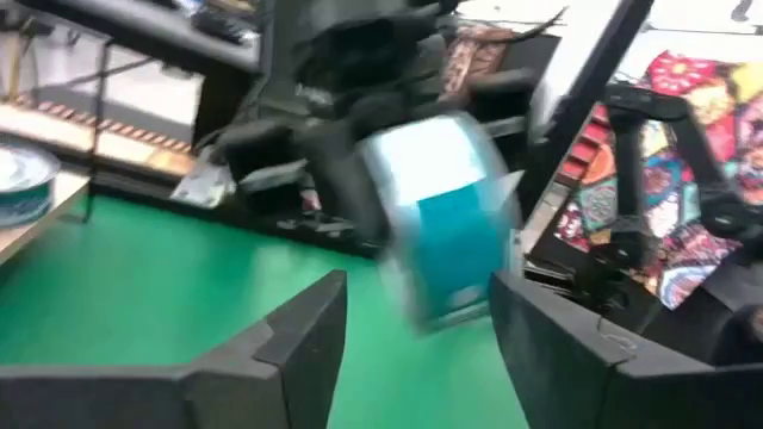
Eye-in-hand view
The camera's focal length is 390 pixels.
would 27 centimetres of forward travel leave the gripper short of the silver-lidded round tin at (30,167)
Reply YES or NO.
NO.
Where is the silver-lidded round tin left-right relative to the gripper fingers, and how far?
Close to 28.9 centimetres to the left.
